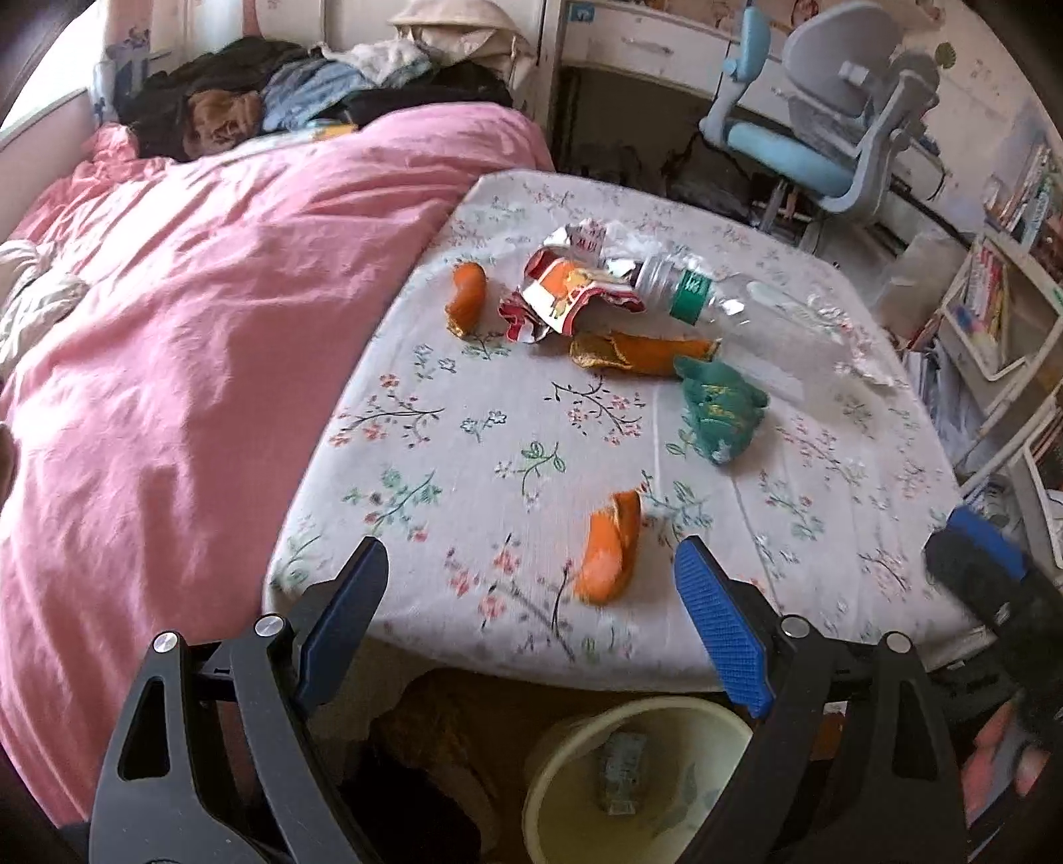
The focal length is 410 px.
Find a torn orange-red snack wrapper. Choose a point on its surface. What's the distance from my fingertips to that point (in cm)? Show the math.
Where the fingertips would meet: pixel (528, 540), depth: about 13.1 cm
Torn orange-red snack wrapper: pixel (606, 568), depth: about 14.4 cm
Forward = object depth - fingertip depth = 14.4 - 13.1 = 1.3 cm
Right of the fingertips: about 2.9 cm
Down from the fingertips: about 1.5 cm
Straight-line distance = sqrt(forward^2 + right^2 + down^2) = sqrt(1.3^2 + 2.9^2 + 1.5^2) = 3.5 cm
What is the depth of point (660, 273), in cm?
24.4
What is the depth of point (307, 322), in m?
0.214
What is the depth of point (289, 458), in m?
0.181
